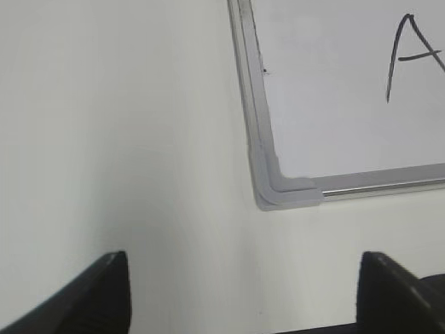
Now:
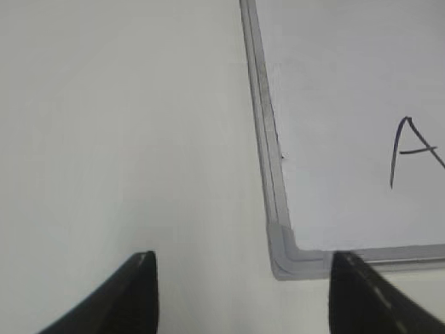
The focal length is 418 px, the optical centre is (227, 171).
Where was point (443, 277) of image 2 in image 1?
[439, 200]
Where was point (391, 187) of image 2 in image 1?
[387, 101]
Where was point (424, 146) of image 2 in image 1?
[426, 49]
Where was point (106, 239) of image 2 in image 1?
[68, 176]
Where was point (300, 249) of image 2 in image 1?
[286, 177]
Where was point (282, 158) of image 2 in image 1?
[264, 72]
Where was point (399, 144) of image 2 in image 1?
[398, 48]
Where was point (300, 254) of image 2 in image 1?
[286, 183]
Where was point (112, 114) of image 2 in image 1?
[58, 21]
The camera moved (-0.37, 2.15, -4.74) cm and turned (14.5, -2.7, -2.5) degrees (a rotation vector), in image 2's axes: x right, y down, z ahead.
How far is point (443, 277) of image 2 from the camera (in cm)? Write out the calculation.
Match in image 1: (439, 200)
Lens distortion: small
Corrected for the turn = (439, 200) rotated by (-14.5, 2.7, 2.5) degrees = (473, 324)
Disparity in y = 324 − 277 = 47 px
Pixels from centre = 324 − 171 = 153 px
Depth = (focal length × move down − pixels from centre × move ahead) / disparity = (418 × 2.15 − 153 × (-4.74)) / 47 = (898.7 − (-725.22)) / 47 = 1623.92 / 47 = 34.6 cm
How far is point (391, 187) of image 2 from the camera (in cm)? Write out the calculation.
Match in image 1: (387, 101)
Lens distortion: small
Corrected for the turn = (387, 101) rotated by (-14.5, 2.7, 2.5) degrees = (409, 215)
Disparity in y = 215 − 187 = 28 px
Pixels from centre = 215 − 171 = 44 px
Depth = (focal length × move down − pixels from centre × move ahead) / disparity = (418 × 2.15 − 44 × (-4.74)) / 28 = (898.7 − (-208.56)) / 28 = 1107.26 / 28 = 39.5 cm
